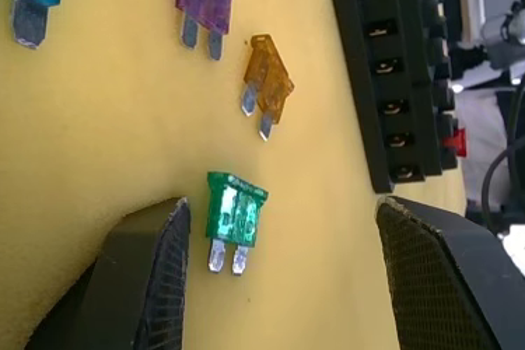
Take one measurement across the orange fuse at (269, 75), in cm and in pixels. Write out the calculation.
Real size ≈ 2.2 cm
Endpoints: (260, 132), (274, 45)
Size in pixels = √((274 - 260)² + (132 - 45)²) = 88 px
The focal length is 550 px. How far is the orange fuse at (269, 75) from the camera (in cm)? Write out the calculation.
Depth = focal length · real size / size in pixels = 550 · 2.2 / 88 = 13.8 cm
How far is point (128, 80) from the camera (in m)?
0.09
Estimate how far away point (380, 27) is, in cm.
20.4
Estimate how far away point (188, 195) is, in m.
0.11
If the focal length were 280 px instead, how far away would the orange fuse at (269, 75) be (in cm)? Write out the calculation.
Depth = focal length · real size / size in pixels = 280 · 2.2 / 88 = 7.0 cm
